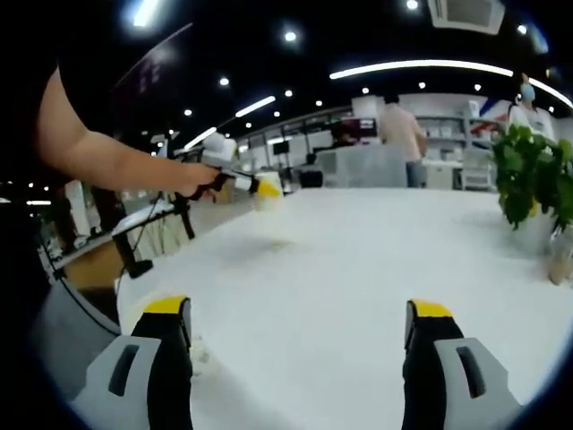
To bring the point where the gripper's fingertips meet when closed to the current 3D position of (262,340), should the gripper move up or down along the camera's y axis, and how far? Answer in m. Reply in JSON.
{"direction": "down", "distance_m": 0.113}

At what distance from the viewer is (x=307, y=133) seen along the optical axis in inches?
216.39

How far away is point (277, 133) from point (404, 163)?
528.5cm

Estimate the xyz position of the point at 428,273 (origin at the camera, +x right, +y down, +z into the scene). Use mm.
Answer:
(245, 102, 277)

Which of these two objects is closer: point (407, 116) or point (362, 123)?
point (407, 116)

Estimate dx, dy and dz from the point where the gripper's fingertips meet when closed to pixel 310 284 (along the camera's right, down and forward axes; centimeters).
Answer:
(1.6, 6.5, 20.2)

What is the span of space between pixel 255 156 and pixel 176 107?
2.994 m

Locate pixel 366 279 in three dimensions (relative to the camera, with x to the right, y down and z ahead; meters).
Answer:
(0.128, 0.109, 0.312)

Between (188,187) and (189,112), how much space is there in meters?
4.636

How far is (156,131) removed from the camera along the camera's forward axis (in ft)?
12.230

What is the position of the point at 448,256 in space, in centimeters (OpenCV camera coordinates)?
(32.4, 8.1, 29.8)

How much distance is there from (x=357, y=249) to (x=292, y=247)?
0.543ft

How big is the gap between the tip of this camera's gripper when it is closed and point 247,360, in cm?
15.6

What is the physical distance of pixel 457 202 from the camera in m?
0.578

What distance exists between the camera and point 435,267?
11.19 inches

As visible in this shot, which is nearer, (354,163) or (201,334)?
(201,334)

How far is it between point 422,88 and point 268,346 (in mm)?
5512

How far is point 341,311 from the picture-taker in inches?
9.95

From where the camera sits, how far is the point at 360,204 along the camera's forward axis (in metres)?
0.754

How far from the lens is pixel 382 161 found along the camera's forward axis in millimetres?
979

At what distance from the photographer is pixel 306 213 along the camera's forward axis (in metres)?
0.747

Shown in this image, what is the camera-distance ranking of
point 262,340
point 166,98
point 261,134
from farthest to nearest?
point 261,134 > point 166,98 > point 262,340

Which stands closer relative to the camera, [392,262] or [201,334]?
[201,334]

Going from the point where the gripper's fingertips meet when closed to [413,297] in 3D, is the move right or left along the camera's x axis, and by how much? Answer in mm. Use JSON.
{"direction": "right", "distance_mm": 173}

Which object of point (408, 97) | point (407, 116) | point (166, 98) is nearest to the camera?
point (407, 116)

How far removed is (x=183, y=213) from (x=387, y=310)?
0.821m

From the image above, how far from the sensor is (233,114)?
4593 mm
